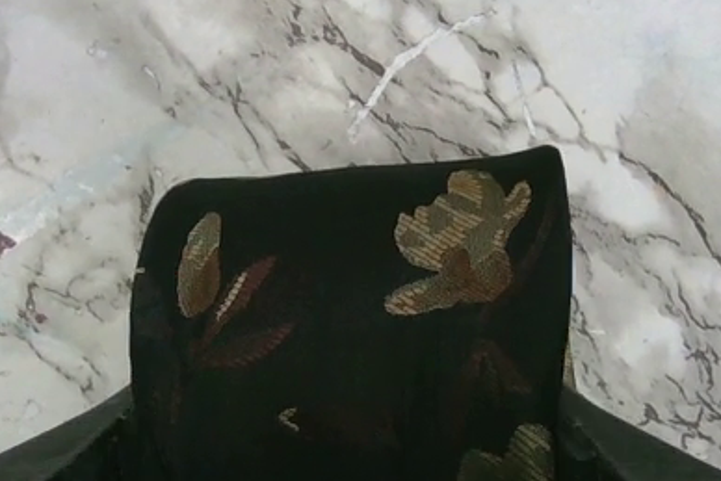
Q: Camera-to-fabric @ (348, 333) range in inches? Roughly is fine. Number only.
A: 4
